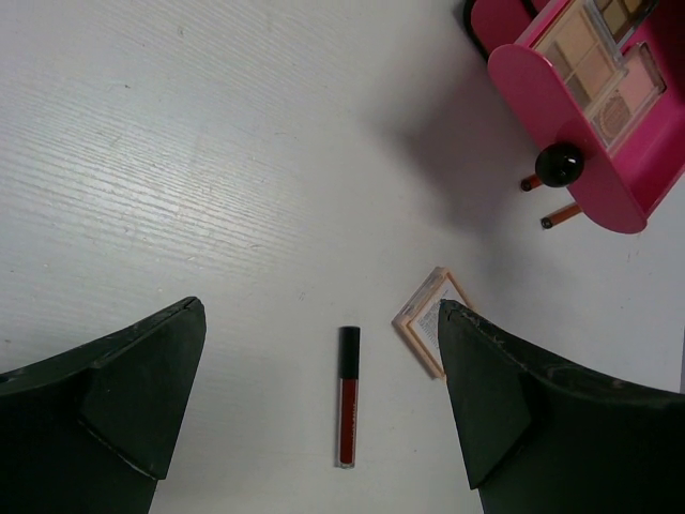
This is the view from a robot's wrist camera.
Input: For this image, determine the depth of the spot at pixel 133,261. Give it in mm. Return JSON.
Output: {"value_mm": 247}
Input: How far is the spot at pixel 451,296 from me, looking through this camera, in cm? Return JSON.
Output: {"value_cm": 36.9}
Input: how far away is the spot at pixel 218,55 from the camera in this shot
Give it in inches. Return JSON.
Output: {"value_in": 10.9}
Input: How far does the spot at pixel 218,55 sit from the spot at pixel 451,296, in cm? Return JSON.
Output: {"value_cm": 26.2}
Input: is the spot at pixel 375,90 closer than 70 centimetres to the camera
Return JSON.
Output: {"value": true}
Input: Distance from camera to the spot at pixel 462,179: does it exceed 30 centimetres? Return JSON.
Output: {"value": true}
